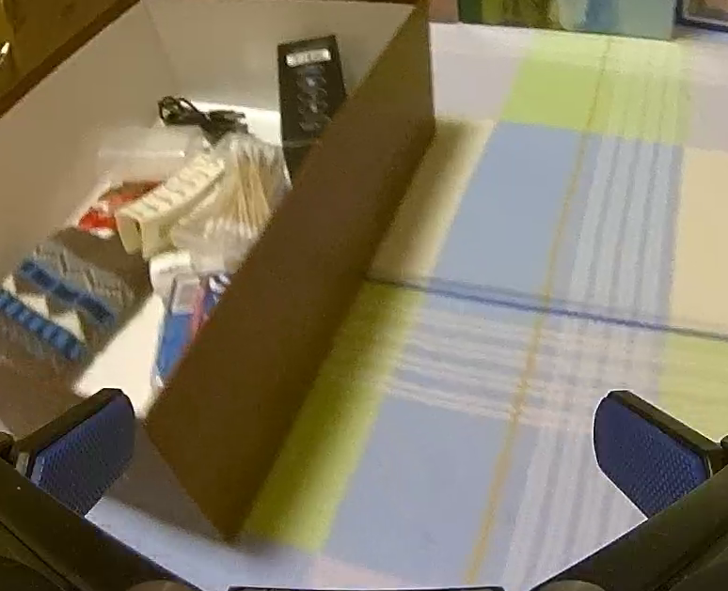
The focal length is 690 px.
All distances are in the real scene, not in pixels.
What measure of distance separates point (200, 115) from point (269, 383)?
295 millimetres

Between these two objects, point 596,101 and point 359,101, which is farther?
point 596,101

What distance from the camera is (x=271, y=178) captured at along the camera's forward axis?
444 millimetres

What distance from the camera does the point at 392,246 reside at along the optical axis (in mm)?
450

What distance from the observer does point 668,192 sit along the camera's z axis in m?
0.449

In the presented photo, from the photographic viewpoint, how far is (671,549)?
0.217ft

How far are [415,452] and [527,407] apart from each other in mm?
63

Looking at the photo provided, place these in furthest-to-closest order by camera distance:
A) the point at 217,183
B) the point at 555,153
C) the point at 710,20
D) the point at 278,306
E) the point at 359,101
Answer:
1. the point at 710,20
2. the point at 555,153
3. the point at 217,183
4. the point at 359,101
5. the point at 278,306

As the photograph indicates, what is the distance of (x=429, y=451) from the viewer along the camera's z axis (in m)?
0.350

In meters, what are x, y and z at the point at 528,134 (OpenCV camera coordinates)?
(0.123, -0.119, 0.508)

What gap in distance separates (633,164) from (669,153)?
32 millimetres

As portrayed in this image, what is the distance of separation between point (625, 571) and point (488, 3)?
0.622 meters

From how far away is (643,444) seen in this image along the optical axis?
111mm

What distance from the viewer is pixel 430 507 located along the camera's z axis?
328 mm

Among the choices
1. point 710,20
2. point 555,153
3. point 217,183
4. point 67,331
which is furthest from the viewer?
point 710,20

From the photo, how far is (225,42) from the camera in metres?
0.523

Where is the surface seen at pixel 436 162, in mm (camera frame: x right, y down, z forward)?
(53, -96, 501)

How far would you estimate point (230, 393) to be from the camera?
29.3 centimetres

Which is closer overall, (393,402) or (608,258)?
(393,402)

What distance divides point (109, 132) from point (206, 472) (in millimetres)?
337

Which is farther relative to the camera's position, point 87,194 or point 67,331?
point 87,194

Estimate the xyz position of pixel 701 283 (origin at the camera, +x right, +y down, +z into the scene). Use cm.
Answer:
(20.5, -0.4, 39.5)

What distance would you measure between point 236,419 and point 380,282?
0.156m
